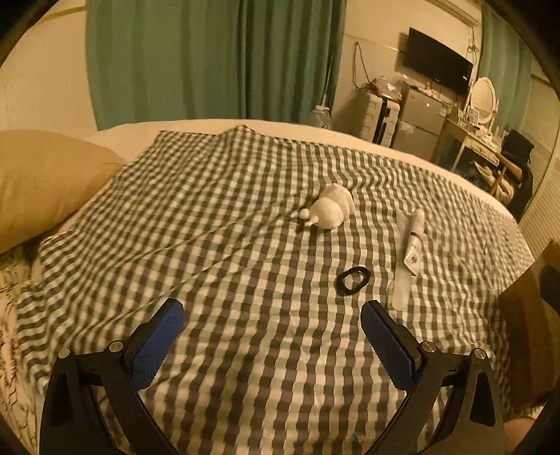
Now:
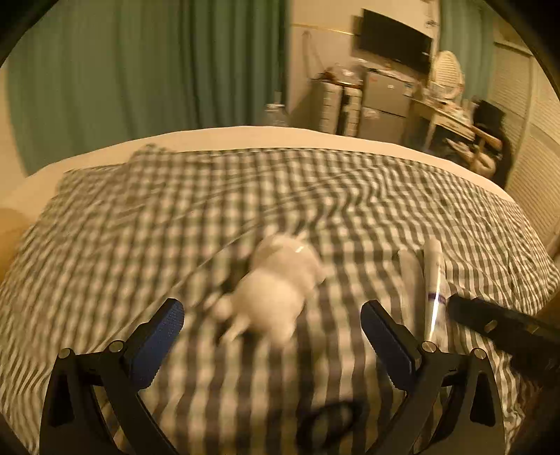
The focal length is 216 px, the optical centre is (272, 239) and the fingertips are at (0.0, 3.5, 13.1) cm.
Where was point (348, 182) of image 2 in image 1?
[373, 172]
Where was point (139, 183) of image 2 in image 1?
[239, 149]
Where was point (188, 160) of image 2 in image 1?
[274, 142]
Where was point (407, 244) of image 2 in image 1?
[404, 211]
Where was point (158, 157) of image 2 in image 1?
[252, 135]
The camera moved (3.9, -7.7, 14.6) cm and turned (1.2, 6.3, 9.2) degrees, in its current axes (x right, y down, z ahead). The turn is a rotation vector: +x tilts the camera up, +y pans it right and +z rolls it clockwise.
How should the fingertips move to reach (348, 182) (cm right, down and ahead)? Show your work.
Match in image 1: (373, 172)
Lens distortion: too large to triangulate
Estimated depth ≈ 24.3 cm
Right of the camera ≈ 9.3 cm
Down from the camera ≈ -7.0 cm
From the fingertips = (right, down, depth) - fingertips = (9.3, -7.0, 24.3) - (0.0, 3.5, 13.1) = (9.3, -10.5, 11.2) cm
Is that point where the fingertips would close? no
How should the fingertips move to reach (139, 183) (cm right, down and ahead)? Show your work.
Match in image 1: (239, 149)
Lens distortion: too large to triangulate
Estimated depth ≈ 23.1 cm
Right of the camera ≈ -17.0 cm
Down from the camera ≈ -7.2 cm
From the fingertips = (right, down, depth) - fingertips = (-17.0, -7.2, 23.1) - (0.0, 3.5, 13.1) = (-17.0, -10.7, 10.0) cm
Is that point where the fingertips would close? no
